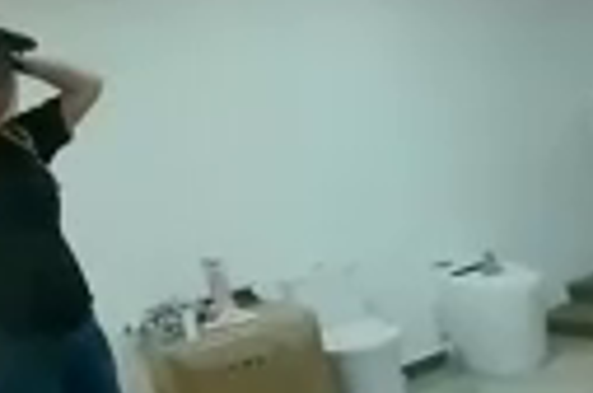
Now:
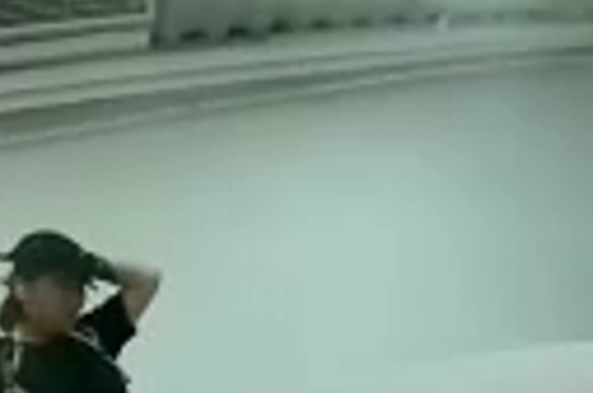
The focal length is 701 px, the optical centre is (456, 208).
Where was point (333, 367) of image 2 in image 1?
[261, 200]
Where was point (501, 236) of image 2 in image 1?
[437, 84]
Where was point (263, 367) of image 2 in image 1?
[191, 195]
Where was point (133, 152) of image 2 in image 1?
out of view
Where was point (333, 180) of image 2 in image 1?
[272, 12]
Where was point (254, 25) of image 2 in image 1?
out of view
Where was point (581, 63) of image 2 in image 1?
out of view
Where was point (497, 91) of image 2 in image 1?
out of view
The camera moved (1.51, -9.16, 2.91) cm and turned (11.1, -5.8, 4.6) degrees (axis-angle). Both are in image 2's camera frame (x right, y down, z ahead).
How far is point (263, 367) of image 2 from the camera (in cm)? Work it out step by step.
Match in image 1: (191, 195)
Lens distortion: too large to triangulate
Estimated depth ≈ 307.4 cm
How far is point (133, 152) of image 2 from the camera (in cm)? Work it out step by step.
Match in image 1: out of view, so can't triangulate
Estimated depth ≈ 308.8 cm
